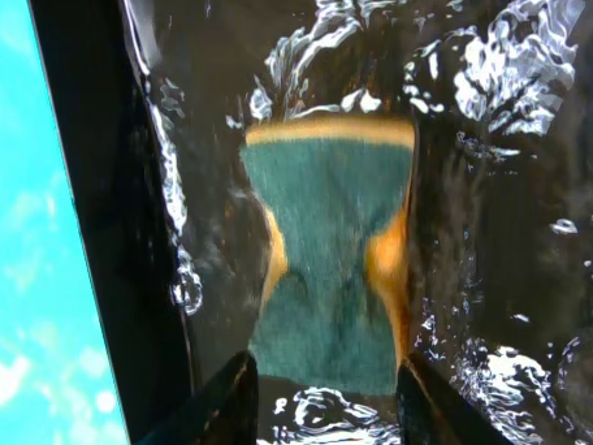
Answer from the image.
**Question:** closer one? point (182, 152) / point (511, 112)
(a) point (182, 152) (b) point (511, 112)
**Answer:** (b)

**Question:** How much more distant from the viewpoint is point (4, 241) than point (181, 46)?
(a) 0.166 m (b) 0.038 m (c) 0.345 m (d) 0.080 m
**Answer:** (b)

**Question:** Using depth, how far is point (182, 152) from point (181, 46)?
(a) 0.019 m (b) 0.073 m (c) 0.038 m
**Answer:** (c)

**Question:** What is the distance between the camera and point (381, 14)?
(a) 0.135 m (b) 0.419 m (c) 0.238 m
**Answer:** (a)

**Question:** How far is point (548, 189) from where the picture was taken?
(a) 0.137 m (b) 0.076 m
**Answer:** (a)

